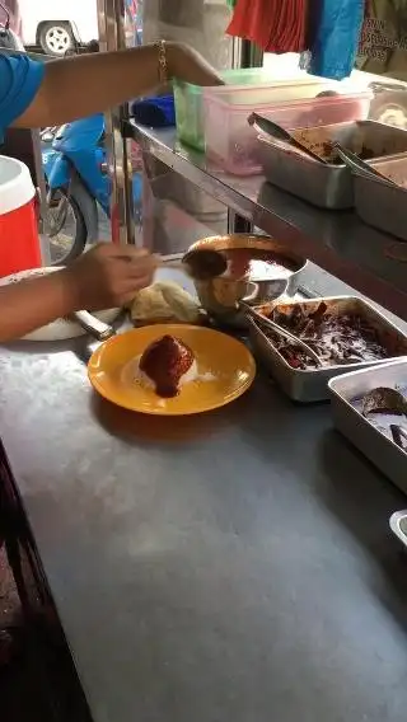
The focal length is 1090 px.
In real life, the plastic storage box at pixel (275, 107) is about 0.9 feet long.
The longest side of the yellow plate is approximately 0.9 feet.
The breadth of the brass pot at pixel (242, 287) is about 0.6 feet.
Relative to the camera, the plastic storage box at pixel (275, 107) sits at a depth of 5.7 feet.
